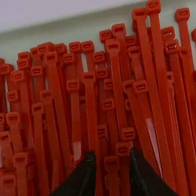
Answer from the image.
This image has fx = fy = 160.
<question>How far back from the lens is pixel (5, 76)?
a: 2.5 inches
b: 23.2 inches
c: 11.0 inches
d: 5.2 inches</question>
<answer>d: 5.2 inches</answer>
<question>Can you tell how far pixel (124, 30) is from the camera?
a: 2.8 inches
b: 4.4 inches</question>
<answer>b: 4.4 inches</answer>
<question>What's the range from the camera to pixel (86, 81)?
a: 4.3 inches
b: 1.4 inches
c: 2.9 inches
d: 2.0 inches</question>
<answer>a: 4.3 inches</answer>
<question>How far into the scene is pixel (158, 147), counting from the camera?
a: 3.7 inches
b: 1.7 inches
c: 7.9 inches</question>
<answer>a: 3.7 inches</answer>
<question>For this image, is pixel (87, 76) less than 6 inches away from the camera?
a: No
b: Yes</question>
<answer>b: Yes</answer>
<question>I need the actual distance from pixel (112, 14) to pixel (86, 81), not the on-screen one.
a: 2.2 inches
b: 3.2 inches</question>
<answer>a: 2.2 inches</answer>
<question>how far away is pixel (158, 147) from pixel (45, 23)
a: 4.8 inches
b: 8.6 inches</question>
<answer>a: 4.8 inches</answer>
